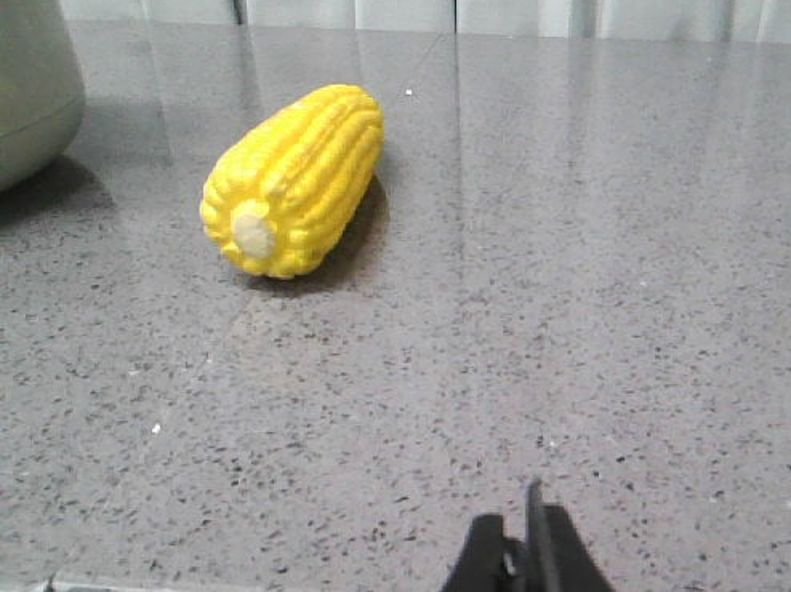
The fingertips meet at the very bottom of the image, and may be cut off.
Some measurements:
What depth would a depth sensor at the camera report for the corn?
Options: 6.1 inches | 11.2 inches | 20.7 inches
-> 11.2 inches
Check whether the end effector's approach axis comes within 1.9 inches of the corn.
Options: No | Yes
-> No
